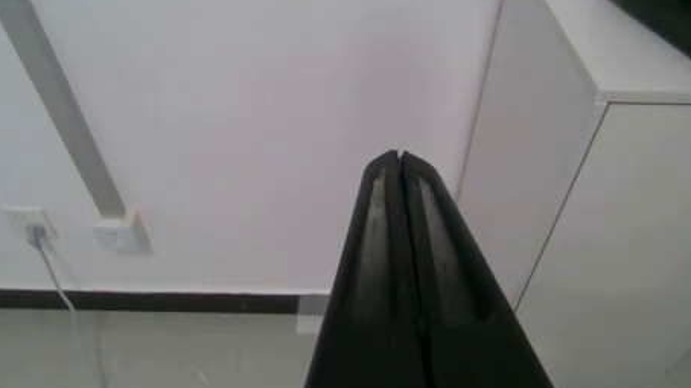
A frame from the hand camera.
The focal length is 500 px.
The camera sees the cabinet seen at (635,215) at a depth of 41.8 centimetres.
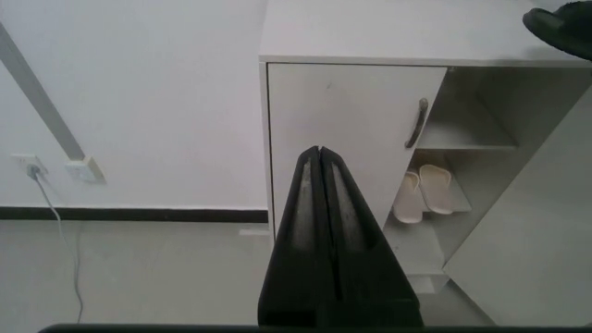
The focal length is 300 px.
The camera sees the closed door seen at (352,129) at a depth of 47.8 centimetres.
